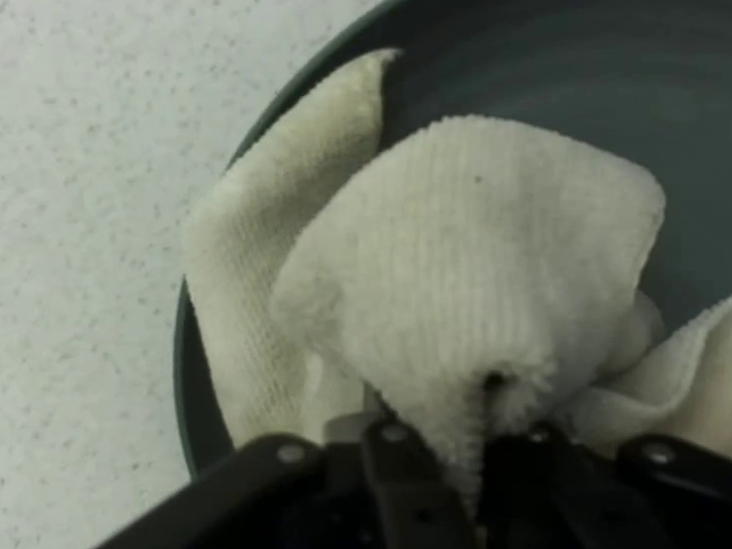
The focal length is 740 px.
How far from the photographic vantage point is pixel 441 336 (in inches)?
5.31

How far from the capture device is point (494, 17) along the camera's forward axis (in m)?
0.211

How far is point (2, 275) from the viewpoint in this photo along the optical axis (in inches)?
9.62

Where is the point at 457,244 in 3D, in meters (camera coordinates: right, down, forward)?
(0.017, -0.006, 0.142)

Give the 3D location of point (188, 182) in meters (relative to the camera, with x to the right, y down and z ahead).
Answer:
(-0.058, -0.030, 0.237)

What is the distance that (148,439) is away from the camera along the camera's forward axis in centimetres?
25.8

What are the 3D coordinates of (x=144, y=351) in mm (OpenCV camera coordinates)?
(-77, 27, 250)

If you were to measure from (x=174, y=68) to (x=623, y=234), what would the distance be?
142 mm

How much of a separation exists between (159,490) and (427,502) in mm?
189

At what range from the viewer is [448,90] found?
0.224 m

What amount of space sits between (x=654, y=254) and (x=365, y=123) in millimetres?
104

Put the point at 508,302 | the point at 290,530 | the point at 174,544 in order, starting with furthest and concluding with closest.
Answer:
the point at 508,302 → the point at 290,530 → the point at 174,544

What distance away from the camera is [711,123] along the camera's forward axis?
9.00 inches

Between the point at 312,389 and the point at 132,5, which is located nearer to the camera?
the point at 312,389

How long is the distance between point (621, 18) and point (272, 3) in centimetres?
9.9

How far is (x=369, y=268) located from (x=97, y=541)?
19.0 cm

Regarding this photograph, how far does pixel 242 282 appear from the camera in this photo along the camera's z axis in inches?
7.11

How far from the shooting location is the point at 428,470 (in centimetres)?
11.6

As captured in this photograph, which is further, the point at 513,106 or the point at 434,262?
the point at 513,106

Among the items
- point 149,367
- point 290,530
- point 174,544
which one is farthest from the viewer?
point 149,367

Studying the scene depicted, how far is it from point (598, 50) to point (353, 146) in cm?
7.9

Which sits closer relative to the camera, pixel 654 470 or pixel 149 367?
pixel 654 470

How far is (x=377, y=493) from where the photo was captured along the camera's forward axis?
10.3 cm
